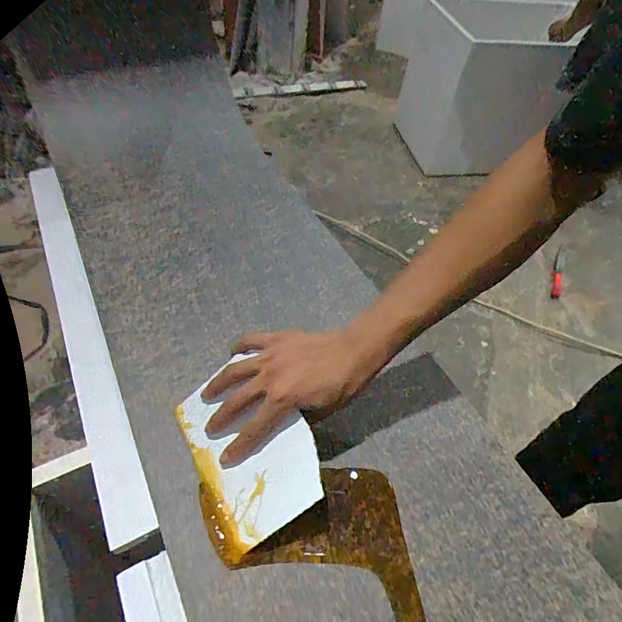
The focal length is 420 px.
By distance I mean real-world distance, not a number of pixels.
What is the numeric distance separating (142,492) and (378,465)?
22.7 centimetres

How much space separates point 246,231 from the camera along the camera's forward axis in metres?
0.631

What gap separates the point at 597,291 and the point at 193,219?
137.8 cm

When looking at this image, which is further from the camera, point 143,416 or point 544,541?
point 143,416

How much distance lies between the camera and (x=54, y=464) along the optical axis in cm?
42.3

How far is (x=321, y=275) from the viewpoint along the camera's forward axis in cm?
57.5

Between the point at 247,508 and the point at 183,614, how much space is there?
0.089 m

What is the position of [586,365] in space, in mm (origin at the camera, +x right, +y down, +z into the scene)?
(748, 149, 1147)

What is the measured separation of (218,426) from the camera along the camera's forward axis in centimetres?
39.5

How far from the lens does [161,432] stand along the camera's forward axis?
1.420 feet

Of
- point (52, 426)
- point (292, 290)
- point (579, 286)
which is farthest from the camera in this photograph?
point (579, 286)

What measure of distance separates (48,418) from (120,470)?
71.8 cm

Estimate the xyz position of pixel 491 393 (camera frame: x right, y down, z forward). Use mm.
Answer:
(464, 211, 1086)

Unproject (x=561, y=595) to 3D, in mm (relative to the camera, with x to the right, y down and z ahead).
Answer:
(210, 238, 353)

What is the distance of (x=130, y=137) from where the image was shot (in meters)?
0.721

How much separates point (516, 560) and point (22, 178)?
194.0cm

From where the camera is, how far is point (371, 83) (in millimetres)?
552

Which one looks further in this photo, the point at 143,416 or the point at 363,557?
the point at 143,416

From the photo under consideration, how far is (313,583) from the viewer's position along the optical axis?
13.99 inches

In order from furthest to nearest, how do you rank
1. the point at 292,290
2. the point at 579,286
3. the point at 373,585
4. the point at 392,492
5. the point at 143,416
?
the point at 579,286, the point at 292,290, the point at 143,416, the point at 392,492, the point at 373,585

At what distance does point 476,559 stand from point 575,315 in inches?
46.67

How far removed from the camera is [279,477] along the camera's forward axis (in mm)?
362

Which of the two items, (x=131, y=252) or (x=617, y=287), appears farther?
(x=617, y=287)
